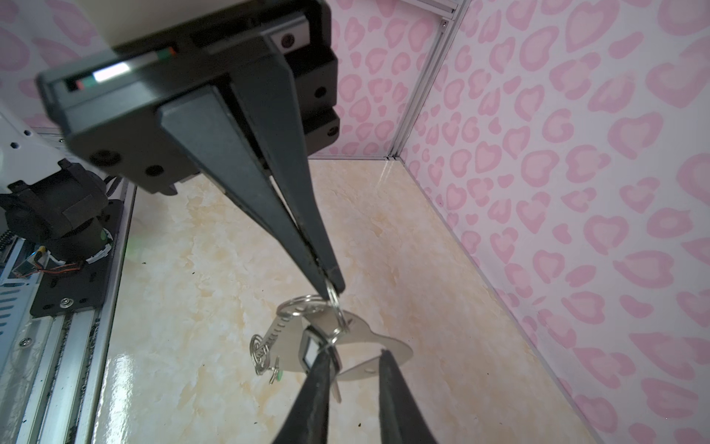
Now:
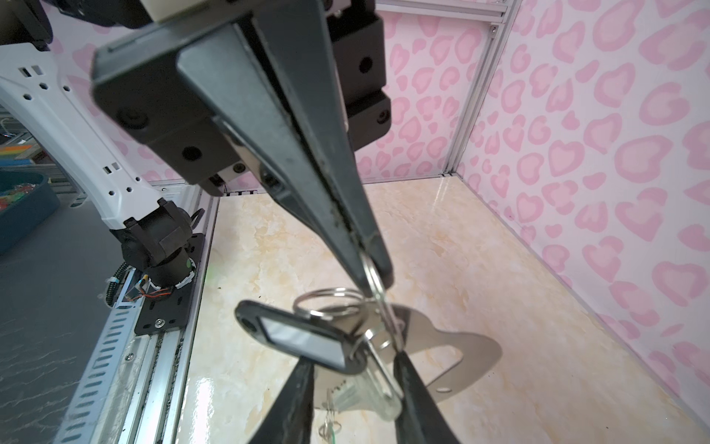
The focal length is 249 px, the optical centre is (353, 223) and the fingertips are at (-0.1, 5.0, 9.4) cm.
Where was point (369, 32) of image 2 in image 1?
[325, 69]
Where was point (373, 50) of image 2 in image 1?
[327, 82]
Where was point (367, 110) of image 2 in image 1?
[320, 128]
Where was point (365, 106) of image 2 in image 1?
[319, 124]
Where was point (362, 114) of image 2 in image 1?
[316, 131]
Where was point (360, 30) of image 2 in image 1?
[317, 69]
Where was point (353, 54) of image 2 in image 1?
[310, 85]
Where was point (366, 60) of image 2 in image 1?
[321, 89]
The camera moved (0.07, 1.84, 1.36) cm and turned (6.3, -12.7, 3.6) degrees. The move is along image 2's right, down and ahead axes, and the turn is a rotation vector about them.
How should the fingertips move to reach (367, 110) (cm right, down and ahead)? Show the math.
In image 1: (320, 128)
Lens distortion: small
Without the rotation = (320, 128) rotated by (-6.3, 12.7, -3.6) degrees = (371, 159)
Parallax in y = 159 - 110 = 49 px
Pixels from centre = 159 - 223 = -64 px
Depth = (focal length * move down - pixels from centre * move ahead) / parallax = (249 * 1.84 - (-64) * 1.36) / 49 = (458.16 - (-87.04)) / 49 = 545.2 / 49 = 11.1 cm
Right of the camera ≈ 0.6 cm
Down from the camera ≈ -4.7 cm
Offset = (right, down, depth) - fingertips = (0.6, -4.7, 11.1) - (-0.1, 5.0, 9.4) = (0.7, -9.7, 1.7) cm
If I closed now, would that point be between the fingertips? no
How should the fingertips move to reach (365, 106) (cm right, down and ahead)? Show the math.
In image 1: (319, 124)
Lens distortion: small
Without the rotation = (319, 124) rotated by (-6.3, 12.7, -3.6) degrees = (370, 156)
Parallax in y = 156 - 106 = 50 px
Pixels from centre = 156 - 223 = -67 px
Depth = (focal length * move down - pixels from centre * move ahead) / parallax = (249 * 1.84 - (-67) * 1.36) / 50 = (458.16 - (-91.12)) / 50 = 549.28 / 50 = 11.0 cm
Right of the camera ≈ 0.6 cm
Down from the camera ≈ -4.8 cm
Offset = (right, down, depth) - fingertips = (0.6, -4.8, 11.0) - (-0.1, 5.0, 9.4) = (0.7, -9.8, 1.6) cm
If I closed now, would that point be between the fingertips? no
